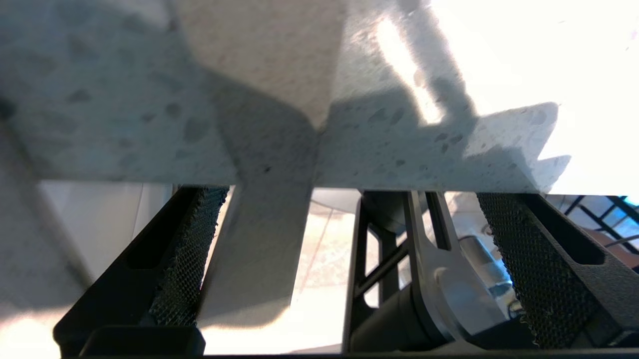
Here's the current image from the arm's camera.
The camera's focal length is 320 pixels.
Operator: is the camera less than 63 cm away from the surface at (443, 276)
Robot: yes
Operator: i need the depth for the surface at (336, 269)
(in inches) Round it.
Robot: 66 in
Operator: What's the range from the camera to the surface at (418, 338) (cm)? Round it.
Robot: 35 cm
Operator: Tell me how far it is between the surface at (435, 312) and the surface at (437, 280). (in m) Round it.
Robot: 0.04 m
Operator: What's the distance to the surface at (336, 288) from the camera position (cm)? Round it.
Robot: 179 cm
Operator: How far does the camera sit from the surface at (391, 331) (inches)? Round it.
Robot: 15 in
